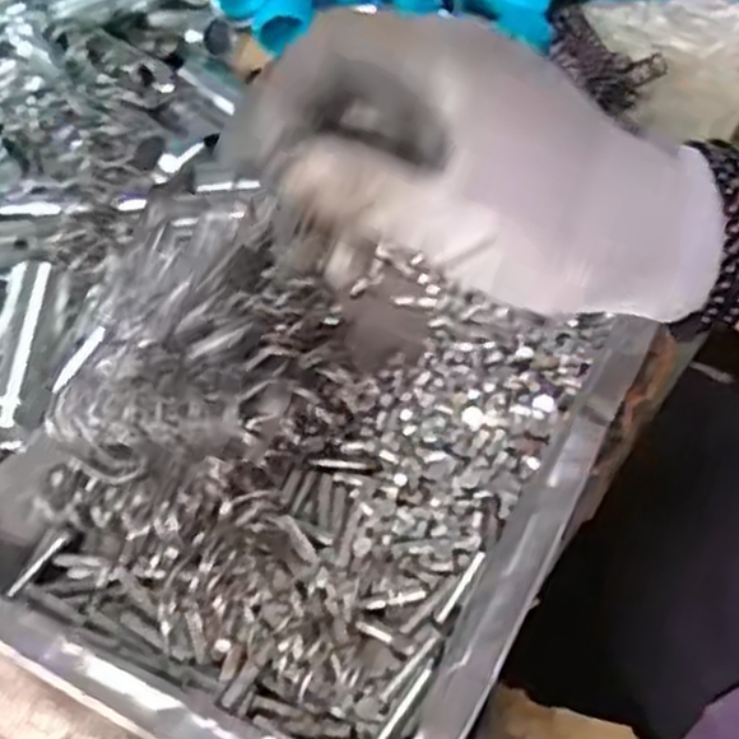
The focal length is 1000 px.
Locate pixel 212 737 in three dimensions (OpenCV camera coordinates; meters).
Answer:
(-0.045, 0.105, 0.287)

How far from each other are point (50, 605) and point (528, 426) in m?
0.176

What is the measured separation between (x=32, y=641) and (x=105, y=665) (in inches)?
1.03

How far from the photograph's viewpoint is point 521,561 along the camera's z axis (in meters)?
0.311

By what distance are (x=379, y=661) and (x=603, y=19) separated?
1.366ft

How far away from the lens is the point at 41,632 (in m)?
0.309

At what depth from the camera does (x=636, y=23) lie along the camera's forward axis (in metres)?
0.572

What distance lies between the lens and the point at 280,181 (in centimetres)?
29.4

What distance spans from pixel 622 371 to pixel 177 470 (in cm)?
16.3

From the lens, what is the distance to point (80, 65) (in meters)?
0.466

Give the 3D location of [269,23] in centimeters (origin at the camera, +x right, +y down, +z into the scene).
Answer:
(-4.9, -17.1, 49.7)

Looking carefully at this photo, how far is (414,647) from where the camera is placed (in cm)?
31.5

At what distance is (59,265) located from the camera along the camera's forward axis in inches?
15.72

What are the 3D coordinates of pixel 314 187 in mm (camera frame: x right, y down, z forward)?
(-16, -53, 292)

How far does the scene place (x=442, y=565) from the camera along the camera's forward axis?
0.338m

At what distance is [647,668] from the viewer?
1.746 ft
